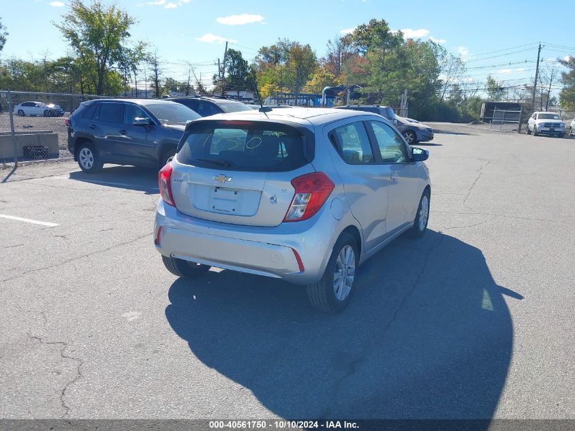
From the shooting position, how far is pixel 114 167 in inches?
522

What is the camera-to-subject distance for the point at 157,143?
427 inches

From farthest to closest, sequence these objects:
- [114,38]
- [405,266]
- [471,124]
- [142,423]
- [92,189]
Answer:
[471,124] > [114,38] > [92,189] > [405,266] > [142,423]

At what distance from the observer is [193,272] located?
5.16 metres

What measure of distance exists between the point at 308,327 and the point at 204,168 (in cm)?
164

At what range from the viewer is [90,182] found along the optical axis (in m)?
10.8

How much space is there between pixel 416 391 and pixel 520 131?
137 ft

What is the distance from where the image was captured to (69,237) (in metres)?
6.66

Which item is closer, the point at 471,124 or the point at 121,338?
the point at 121,338

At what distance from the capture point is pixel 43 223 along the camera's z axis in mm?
7314

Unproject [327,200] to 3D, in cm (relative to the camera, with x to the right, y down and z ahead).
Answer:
(33, -12, 411)

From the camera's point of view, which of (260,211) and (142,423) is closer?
(142,423)

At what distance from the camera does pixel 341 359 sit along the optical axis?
3.72 meters

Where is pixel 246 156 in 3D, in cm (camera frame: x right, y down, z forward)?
(-35, -51, 426)

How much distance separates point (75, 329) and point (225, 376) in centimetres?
146

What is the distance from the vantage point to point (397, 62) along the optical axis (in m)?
46.1

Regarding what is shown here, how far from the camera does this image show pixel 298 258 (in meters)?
3.94

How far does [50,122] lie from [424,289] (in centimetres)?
3453

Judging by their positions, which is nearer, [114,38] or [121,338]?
[121,338]

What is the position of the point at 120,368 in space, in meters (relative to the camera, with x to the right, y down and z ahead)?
(-1.18, 1.08, 3.53)

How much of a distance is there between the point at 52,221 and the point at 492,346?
20.6ft

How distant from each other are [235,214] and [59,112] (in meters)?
49.3

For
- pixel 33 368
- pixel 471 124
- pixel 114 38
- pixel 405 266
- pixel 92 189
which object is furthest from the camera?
pixel 471 124
